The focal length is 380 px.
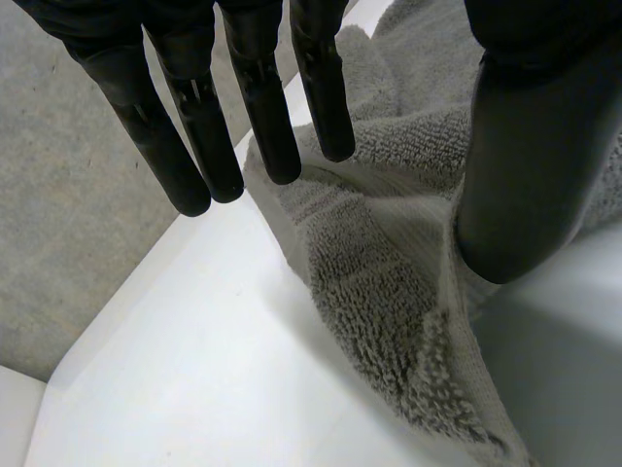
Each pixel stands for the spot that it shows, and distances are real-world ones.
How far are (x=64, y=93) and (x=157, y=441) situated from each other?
1.652 ft

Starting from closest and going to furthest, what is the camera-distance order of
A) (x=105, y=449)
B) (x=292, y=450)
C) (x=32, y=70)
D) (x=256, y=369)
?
(x=292, y=450) < (x=256, y=369) < (x=105, y=449) < (x=32, y=70)

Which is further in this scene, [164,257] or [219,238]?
[164,257]

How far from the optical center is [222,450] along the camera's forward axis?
20.0cm

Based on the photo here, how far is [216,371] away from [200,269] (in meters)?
0.161

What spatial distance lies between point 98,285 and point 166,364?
1.224ft

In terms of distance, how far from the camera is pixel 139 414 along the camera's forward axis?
0.938 feet

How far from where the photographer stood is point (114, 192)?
587 millimetres

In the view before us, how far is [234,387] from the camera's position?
0.227 m

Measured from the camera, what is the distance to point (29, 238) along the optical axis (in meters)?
0.550

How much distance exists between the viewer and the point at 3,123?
0.508 m

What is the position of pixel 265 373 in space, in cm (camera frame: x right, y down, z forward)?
(-2.6, 7.8, 21.8)

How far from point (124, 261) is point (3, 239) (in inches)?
6.30

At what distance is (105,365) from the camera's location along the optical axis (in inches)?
16.43

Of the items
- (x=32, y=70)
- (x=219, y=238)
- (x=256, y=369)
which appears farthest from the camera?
(x=32, y=70)

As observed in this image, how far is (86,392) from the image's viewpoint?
1.337 feet

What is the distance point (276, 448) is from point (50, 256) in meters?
0.544

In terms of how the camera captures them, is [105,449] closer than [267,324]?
No

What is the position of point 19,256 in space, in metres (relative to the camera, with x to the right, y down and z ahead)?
(-0.424, 0.029, 0.549)

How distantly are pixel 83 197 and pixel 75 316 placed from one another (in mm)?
191

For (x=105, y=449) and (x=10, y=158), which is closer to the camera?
(x=105, y=449)

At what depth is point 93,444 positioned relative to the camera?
317mm

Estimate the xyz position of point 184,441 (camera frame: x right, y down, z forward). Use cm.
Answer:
(-7.6, 12.2, 22.6)
